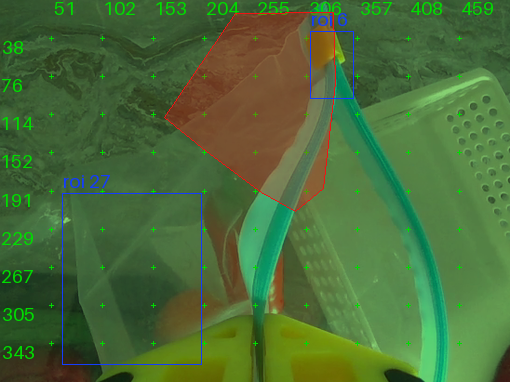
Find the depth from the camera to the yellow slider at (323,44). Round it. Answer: ~13 centimeters
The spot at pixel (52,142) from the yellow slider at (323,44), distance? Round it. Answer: ~27 centimeters
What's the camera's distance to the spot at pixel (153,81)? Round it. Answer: ~35 centimeters
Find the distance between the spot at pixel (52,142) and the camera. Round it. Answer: ~31 centimeters
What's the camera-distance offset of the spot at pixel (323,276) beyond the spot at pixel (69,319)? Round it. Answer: ~5 centimeters
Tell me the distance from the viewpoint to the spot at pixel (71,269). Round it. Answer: ~28 centimeters
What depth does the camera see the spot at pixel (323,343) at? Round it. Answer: ~7 centimeters
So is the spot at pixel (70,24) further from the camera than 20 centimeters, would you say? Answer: yep
